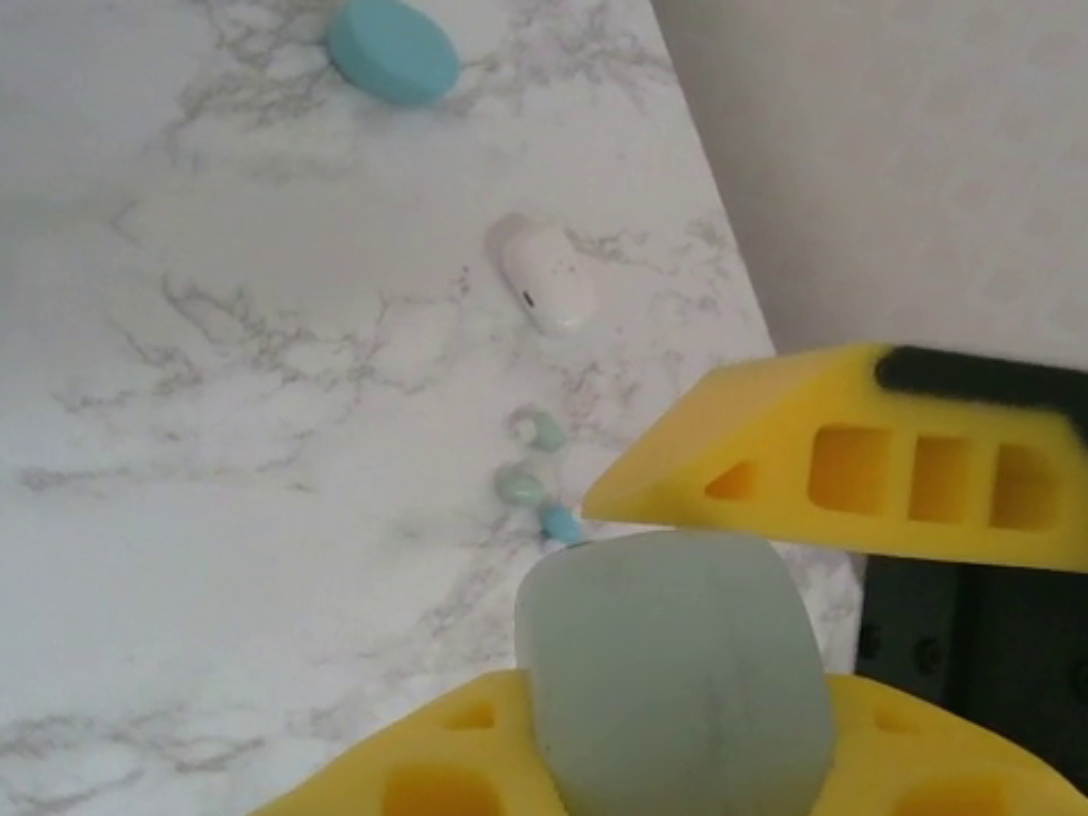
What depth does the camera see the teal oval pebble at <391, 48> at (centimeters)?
I'd say 39.6 centimeters.

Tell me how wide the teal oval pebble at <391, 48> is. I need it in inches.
Roughly 2.3 inches.

